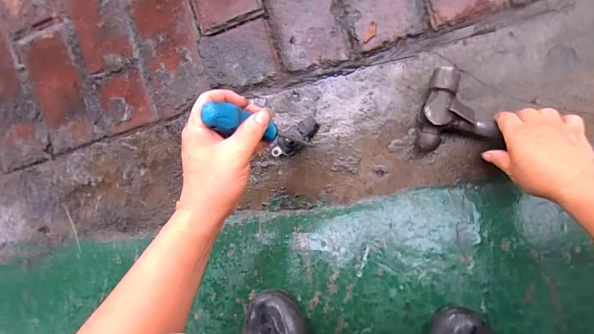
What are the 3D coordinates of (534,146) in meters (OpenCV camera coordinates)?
(0.272, -0.023, 0.378)

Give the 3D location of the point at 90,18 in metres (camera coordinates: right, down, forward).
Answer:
(-0.370, -0.265, 0.589)

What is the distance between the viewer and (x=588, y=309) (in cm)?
44.6

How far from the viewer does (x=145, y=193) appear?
1.957 feet

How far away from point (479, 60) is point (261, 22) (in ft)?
1.125

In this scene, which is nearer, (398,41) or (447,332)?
(447,332)

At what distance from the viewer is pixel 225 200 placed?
0.298 m

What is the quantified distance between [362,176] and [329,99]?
13.5 centimetres

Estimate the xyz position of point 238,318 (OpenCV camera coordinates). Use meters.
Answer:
(-0.094, 0.241, 0.525)

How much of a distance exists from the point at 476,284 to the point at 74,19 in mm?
801

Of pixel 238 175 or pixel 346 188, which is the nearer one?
pixel 238 175

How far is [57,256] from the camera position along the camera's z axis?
2.044 ft

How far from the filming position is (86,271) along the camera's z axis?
0.609 metres

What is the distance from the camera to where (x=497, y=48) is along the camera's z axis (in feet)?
1.591

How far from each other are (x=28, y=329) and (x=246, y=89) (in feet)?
1.911

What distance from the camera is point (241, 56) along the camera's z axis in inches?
21.71

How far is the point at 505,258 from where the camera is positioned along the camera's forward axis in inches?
18.66

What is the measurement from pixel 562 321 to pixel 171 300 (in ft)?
1.671

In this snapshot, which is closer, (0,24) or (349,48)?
(349,48)

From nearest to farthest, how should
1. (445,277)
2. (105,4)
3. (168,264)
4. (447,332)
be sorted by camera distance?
1. (168,264)
2. (447,332)
3. (445,277)
4. (105,4)

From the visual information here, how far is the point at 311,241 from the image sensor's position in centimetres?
52.8

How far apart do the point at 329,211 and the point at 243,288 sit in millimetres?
188

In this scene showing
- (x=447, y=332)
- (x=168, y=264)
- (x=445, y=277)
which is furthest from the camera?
(x=445, y=277)
